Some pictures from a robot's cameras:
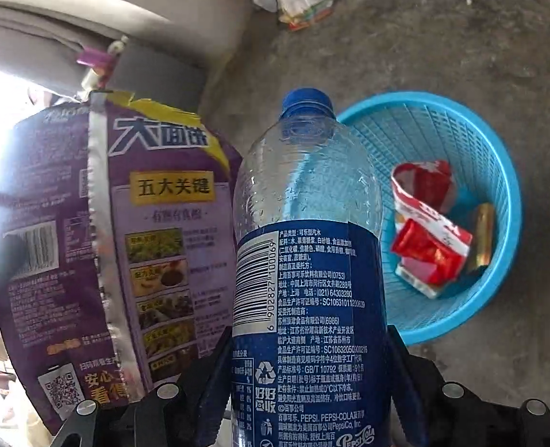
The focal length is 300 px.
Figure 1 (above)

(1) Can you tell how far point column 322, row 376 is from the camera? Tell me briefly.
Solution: Estimated at 74 mm.
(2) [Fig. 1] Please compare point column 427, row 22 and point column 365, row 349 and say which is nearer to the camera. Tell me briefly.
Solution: Point column 365, row 349.
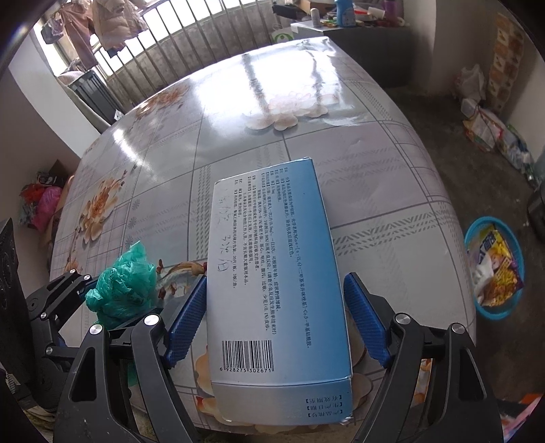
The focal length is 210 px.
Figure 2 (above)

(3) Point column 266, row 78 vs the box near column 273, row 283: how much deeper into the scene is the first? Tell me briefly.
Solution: It's 151 mm farther away.
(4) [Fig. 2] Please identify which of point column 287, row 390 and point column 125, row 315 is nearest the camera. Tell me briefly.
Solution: I'd say point column 287, row 390.
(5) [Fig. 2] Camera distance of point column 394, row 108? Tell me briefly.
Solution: 185 mm or so.
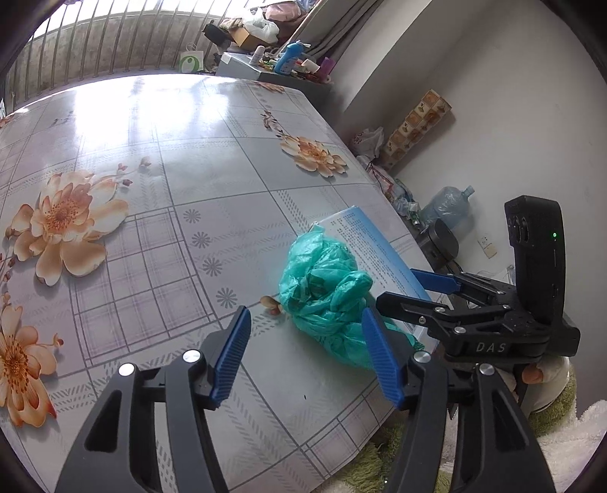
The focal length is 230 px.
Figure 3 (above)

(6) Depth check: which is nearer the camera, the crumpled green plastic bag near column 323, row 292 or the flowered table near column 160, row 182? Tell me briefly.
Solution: I'd say the crumpled green plastic bag.
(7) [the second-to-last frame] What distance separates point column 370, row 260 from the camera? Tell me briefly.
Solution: Close to 118 mm.
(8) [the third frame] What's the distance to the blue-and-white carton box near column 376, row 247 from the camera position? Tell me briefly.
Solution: The depth is 213 mm.
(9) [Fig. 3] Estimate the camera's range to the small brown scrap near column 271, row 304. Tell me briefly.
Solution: Close to 165 mm.
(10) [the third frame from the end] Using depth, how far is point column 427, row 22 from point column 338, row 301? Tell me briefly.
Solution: 660 mm
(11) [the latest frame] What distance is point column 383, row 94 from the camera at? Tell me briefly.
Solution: That's 1180 mm.
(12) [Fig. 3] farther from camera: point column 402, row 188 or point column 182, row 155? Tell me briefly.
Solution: Point column 402, row 188, by depth.
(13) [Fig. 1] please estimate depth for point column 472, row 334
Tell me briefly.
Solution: The camera is 309 mm from point column 472, row 334.
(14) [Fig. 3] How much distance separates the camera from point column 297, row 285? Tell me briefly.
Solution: Depth: 143 mm.
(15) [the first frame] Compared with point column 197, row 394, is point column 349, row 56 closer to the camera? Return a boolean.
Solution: False
